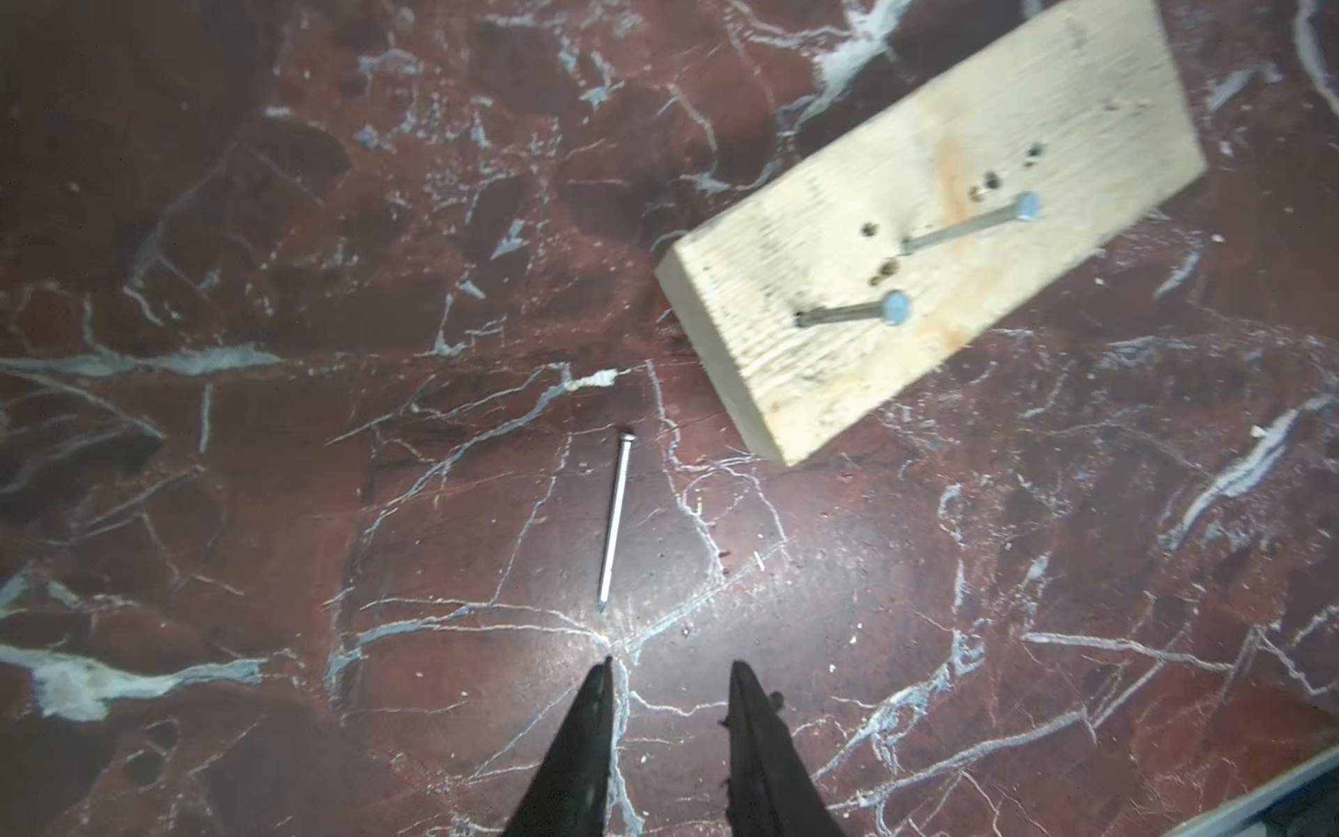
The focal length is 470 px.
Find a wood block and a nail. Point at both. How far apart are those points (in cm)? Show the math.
Wood block: pixel (1071, 91), depth ≈ 16.8 cm
Nail: pixel (1025, 207), depth ≈ 11.8 cm
Gap in the image plane ≈ 8.2 cm
Depth gap = 16.8 − 11.8 = 5.0 cm
Total distance = √(gap in the image plane² + depth gap²) = √(8.2² + 5.0²) = 9.6 cm
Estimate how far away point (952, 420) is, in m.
0.215
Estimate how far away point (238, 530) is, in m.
0.164
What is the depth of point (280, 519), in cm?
16.6
